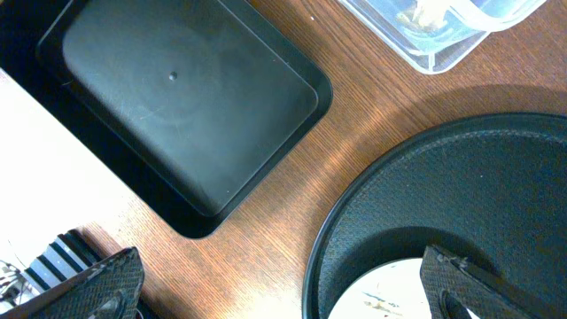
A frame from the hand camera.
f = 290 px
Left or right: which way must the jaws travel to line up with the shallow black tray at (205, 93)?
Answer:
Left, judging by the image.
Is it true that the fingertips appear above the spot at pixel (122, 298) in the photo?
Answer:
Yes.
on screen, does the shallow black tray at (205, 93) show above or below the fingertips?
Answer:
The shallow black tray at (205, 93) appears above the fingertips in the image.
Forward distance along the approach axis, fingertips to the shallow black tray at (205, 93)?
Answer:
Approx. 0.209 m.
